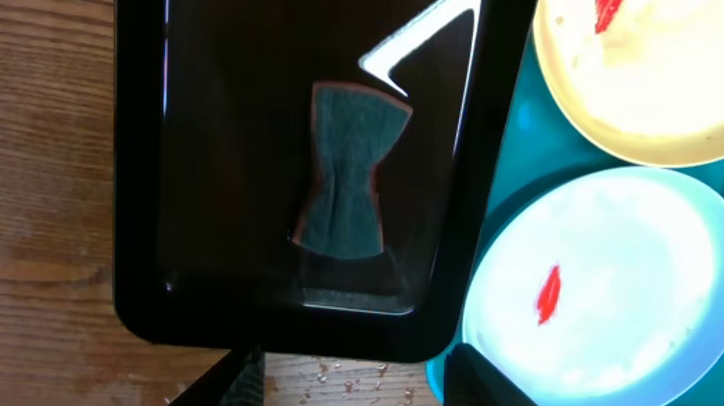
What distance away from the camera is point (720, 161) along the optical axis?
28.2cm

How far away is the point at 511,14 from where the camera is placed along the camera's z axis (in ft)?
0.74

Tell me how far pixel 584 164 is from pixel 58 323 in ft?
1.12

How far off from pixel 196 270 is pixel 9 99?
136 millimetres

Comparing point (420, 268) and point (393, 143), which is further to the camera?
point (420, 268)

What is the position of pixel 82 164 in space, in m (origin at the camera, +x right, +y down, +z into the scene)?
(-0.158, -0.022, 0.251)

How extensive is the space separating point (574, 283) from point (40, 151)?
0.33 meters

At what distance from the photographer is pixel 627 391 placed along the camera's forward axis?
0.32m

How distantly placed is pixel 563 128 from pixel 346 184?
0.14 m

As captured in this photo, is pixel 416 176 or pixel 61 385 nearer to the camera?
pixel 416 176

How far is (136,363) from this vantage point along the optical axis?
290 mm

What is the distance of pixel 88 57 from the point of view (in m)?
0.24

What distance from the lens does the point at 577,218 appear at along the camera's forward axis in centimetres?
28.0

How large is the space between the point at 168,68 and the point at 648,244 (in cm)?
30.9

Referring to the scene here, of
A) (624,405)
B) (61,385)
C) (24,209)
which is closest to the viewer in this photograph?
(24,209)

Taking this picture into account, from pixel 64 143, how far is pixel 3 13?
2.74 inches

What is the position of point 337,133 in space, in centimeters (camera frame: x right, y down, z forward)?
(-1.2, -3.5, 23.1)

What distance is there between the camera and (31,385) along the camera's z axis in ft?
0.94

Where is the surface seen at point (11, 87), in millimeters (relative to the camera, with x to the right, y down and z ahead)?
(-187, -62, 236)

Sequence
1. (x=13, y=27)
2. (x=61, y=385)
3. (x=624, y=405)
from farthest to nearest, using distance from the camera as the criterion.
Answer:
(x=624, y=405)
(x=61, y=385)
(x=13, y=27)

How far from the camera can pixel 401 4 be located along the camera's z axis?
0.24 metres

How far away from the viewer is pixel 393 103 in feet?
0.75

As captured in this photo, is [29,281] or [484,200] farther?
[29,281]
